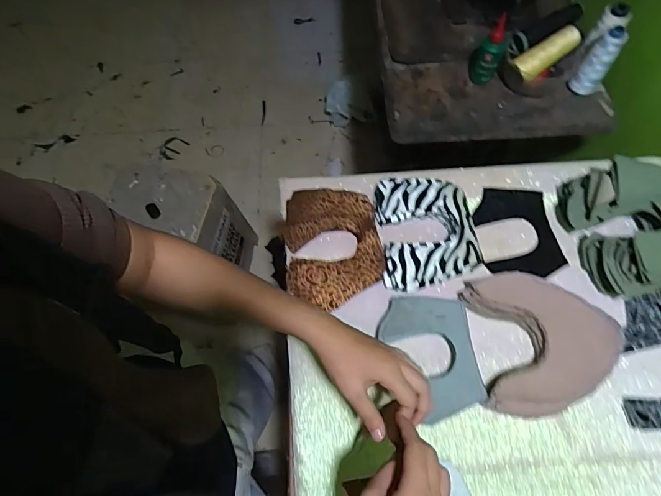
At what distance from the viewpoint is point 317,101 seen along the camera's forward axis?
1.680 metres

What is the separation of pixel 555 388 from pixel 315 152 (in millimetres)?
1273

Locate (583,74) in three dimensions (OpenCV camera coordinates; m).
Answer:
(0.427, -0.293, 0.686)

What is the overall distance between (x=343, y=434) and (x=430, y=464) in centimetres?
18.1

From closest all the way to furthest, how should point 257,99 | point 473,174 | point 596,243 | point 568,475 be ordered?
point 568,475 < point 596,243 < point 473,174 < point 257,99

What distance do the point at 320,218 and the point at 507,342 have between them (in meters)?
0.307

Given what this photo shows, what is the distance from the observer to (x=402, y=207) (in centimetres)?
59.1

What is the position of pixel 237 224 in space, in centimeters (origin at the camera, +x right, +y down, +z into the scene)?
(-26.9, -6.9, 117.9)

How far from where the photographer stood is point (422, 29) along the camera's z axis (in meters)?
0.785

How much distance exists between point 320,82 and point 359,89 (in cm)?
34.6

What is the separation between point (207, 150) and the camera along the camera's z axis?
5.166ft

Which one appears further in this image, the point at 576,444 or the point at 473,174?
the point at 473,174

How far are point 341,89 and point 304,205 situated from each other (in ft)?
3.459

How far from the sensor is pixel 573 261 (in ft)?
1.910

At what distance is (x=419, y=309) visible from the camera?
21.41 inches

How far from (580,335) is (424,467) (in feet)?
1.005

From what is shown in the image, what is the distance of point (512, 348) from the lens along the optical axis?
0.536 metres

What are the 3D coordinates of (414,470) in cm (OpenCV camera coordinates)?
(6.8, 17.8, 32.6)

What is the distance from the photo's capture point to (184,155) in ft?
5.127

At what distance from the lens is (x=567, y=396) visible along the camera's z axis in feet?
1.571

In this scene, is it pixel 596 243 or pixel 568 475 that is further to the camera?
pixel 596 243

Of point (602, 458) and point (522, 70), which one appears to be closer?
point (602, 458)

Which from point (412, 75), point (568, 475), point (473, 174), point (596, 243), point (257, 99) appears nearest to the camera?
point (568, 475)
